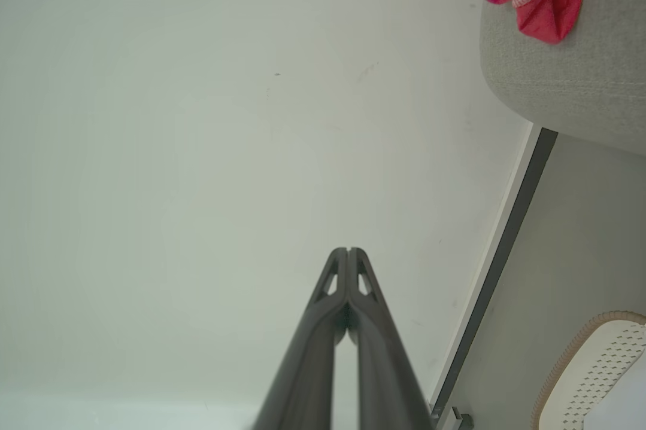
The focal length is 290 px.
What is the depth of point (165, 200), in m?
0.634
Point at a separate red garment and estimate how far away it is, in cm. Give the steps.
Position in the image: (548, 16)
Edge pixels: (517, 21), (575, 21)
Size in pixels = 575 - 517 = 58 px
True size ~ 3.6 cm
Depth = focal length * true size / size in pixels = 290 * 3.6 / 58 = 18.0 cm
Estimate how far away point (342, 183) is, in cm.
64.2
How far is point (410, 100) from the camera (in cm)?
57.3
